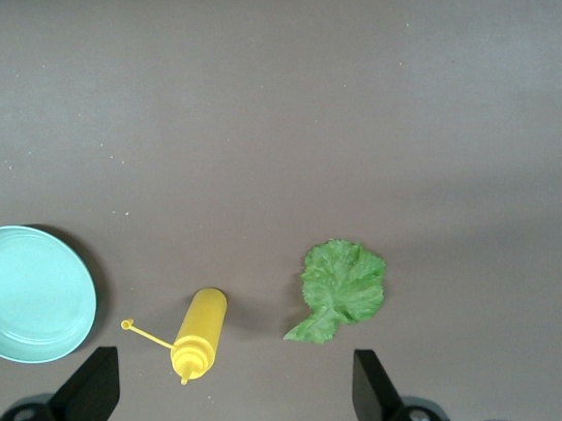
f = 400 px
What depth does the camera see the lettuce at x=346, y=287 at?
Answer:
54.2 cm
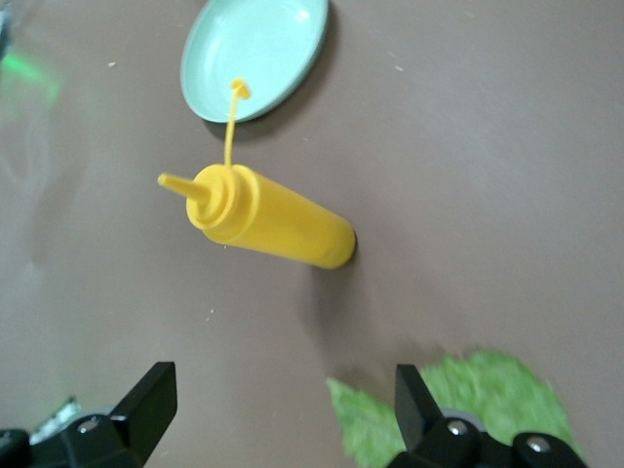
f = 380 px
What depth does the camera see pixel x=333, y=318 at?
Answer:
31.9 cm
